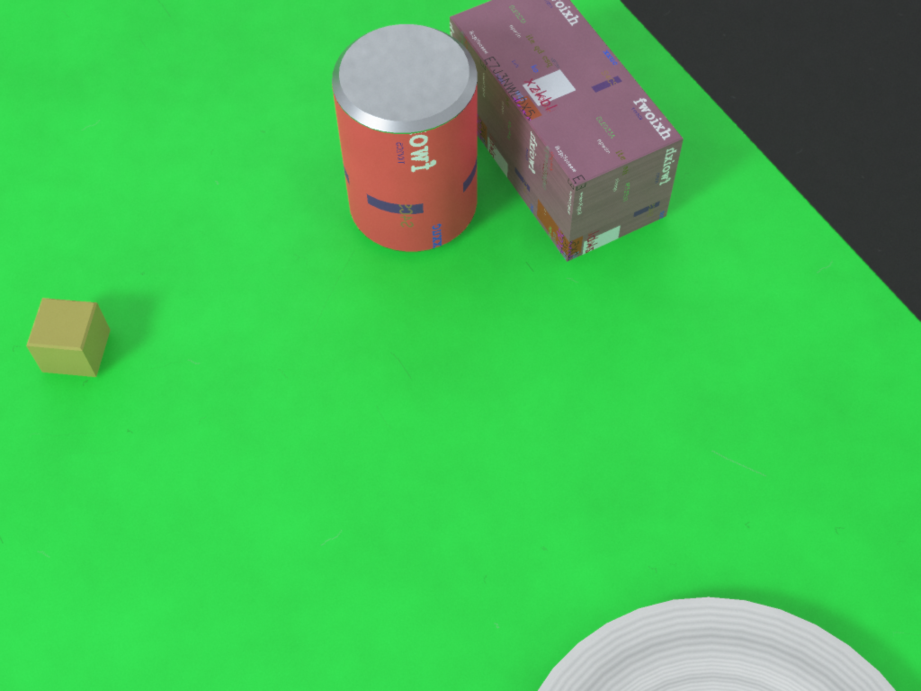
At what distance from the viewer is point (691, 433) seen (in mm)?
644

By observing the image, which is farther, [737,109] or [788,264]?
[737,109]

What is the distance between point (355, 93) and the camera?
2.034 feet

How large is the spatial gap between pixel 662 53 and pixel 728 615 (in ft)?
1.213

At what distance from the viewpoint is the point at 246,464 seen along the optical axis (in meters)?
0.637

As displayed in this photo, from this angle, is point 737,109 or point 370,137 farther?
point 737,109

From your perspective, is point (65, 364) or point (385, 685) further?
point (65, 364)

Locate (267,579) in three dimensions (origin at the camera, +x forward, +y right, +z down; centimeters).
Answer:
(60.5, -9.4, 11.4)

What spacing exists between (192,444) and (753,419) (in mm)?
292

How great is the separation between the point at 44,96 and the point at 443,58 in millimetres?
284

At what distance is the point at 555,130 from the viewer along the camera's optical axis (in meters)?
0.658

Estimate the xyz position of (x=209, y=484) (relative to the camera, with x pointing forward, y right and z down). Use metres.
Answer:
(0.631, -0.128, 0.071)

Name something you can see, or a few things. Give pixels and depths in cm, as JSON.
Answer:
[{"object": "can", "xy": [408, 135], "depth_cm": 61.3}]

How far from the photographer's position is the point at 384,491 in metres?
0.628

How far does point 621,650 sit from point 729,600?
0.186ft

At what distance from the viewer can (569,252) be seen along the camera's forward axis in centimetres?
69.2

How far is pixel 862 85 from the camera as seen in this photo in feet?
6.155

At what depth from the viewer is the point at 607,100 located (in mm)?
669
